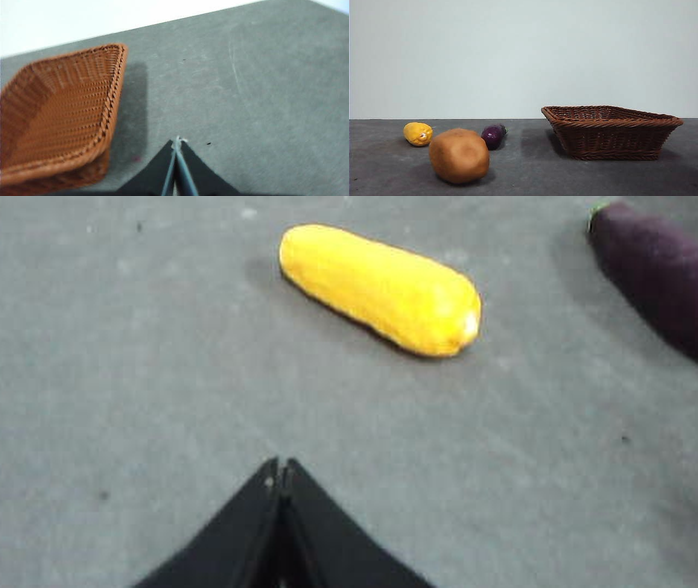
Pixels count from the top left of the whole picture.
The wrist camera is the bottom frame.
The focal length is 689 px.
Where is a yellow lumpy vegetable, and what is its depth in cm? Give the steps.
Position in the image: (379, 289)
Opposite edges: (363, 324), (396, 248)
Size in pixels = √((396 - 363)² + (324 - 248)²) = 83 px
True size ≈ 4.3 cm
Distance = focal length · true size / size in pixels = 689 · 4.3 / 83 = 35.7 cm
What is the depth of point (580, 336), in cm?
35.8
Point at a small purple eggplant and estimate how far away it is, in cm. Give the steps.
Position in the image: (679, 281)
Opposite edges: (651, 327), (697, 246)
Size in pixels = √((697 - 651)² + (327 - 246)²) = 93 px
True size ≈ 4.7 cm
Distance = focal length · true size / size in pixels = 689 · 4.7 / 93 = 34.8 cm
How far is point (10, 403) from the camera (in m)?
0.321
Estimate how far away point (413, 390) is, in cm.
32.4
